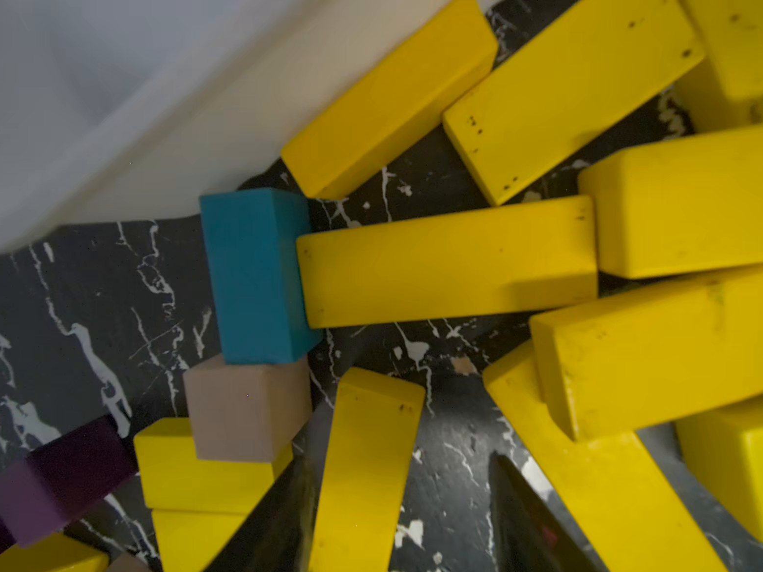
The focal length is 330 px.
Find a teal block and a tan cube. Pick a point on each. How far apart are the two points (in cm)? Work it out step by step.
Teal block: at (257, 274), depth ≈ 9.9 cm
Tan cube: at (245, 409), depth ≈ 10.2 cm
Gap across the image ≈ 3.9 cm
Depth gap = 10.2 − 9.9 = 0.3 cm
Distance = √(gap across the image² + depth gap²) = √(3.9² + 0.3²) = 3.9 cm
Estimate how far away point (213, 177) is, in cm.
9.0
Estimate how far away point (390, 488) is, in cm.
10.4
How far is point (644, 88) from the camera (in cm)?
8.3
